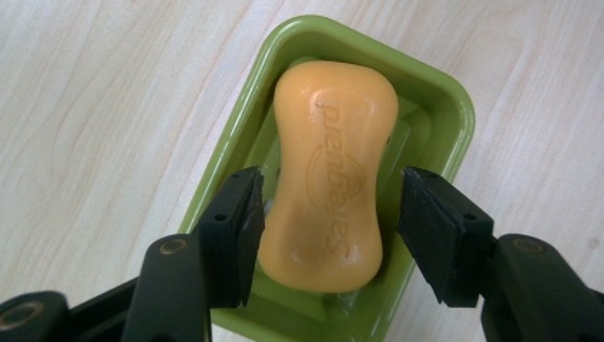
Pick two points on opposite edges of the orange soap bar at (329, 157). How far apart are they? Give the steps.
Physical span ≈ 8.5 cm
Edges: (316, 290), (340, 62)
Apparent span = √((340 − 316)² + (290 − 62)²) = 229 px
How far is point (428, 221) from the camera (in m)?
0.08
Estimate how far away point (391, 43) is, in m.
0.16
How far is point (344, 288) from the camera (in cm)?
12.0
